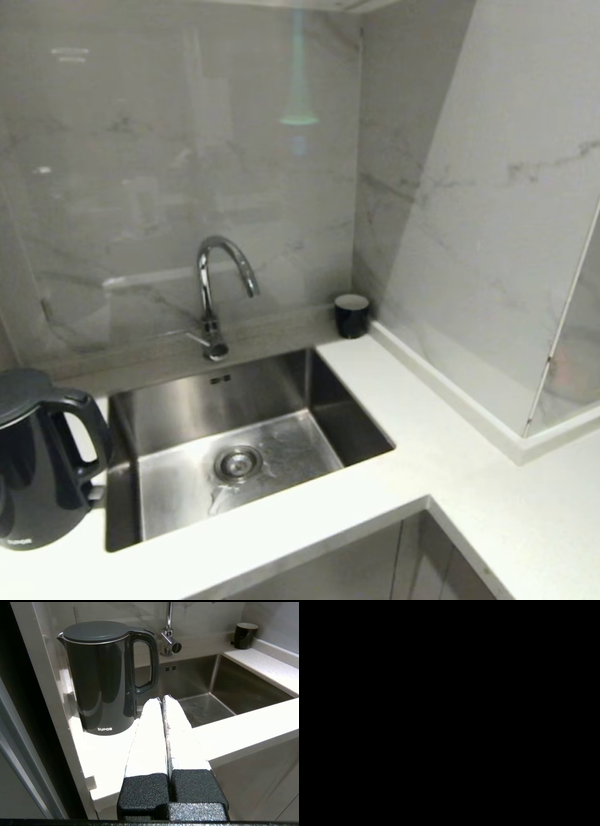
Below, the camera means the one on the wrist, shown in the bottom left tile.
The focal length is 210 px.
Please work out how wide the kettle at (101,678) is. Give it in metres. ~0.18 m.
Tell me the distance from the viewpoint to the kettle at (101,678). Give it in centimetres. ~37 cm.
